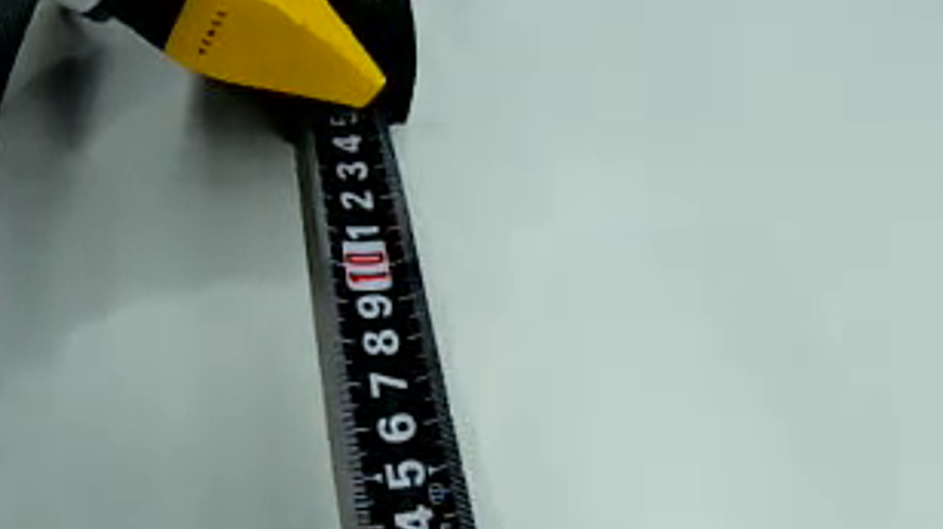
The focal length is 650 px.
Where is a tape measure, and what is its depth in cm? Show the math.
Pixel: (399, 472)
Endpoints: (331, 434), (448, 409)
Size in the image = sqrt((448 - 331)^2 + (434 - 409)^2) = 120 px
Real size: about 2.4 cm
Depth = focal length * real size / size in the image = 650 * 2.4 / 120 = 13.0 cm
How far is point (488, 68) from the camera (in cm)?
18.5
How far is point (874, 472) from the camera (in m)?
0.14
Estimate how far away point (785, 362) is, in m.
0.15
